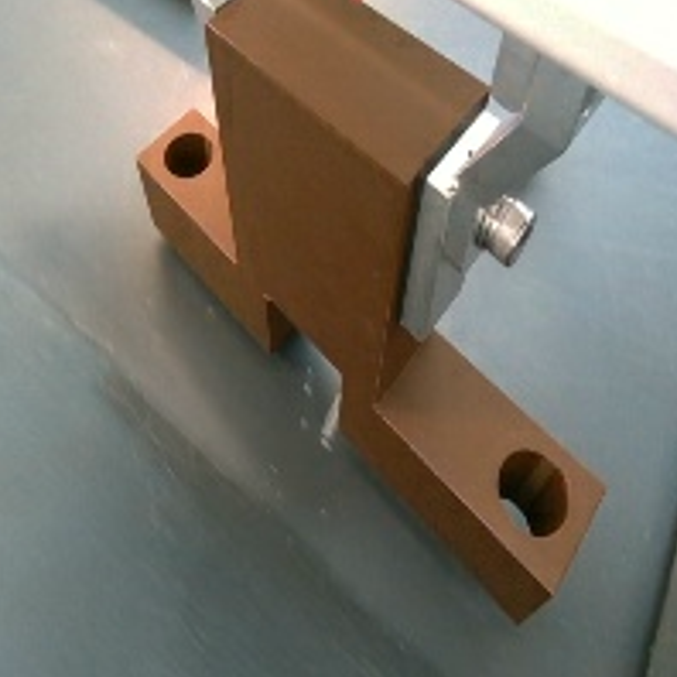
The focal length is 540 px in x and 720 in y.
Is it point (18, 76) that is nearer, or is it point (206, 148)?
point (206, 148)

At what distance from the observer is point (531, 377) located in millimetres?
217

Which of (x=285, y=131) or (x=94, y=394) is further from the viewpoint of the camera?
(x=94, y=394)

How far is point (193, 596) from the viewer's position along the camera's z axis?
0.148m

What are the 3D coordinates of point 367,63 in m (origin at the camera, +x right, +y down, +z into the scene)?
(0.006, -0.046, 0.118)

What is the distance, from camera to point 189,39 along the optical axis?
27.8 centimetres

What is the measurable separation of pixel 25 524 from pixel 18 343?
2.17 inches

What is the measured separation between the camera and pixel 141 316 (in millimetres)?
217

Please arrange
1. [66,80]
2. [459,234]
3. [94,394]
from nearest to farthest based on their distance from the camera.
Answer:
[459,234] < [94,394] < [66,80]

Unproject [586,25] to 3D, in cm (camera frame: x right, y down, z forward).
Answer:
(3.0, -2.8, 6.5)

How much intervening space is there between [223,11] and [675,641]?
191 millimetres

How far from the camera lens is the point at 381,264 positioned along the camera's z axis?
12.3 centimetres

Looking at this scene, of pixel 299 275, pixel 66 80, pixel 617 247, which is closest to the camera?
pixel 299 275

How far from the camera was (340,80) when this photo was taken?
0.380ft

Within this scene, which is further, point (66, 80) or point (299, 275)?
point (66, 80)

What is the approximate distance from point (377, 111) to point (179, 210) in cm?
10.9

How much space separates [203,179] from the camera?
201mm

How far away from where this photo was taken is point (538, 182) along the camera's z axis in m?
0.254

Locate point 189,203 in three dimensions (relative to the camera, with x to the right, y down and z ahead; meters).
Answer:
(-0.056, -0.038, 0.196)

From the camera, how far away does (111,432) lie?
169 millimetres

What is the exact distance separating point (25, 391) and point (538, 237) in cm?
21.1

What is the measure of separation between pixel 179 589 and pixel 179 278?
107mm

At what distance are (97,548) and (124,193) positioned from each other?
0.134 meters
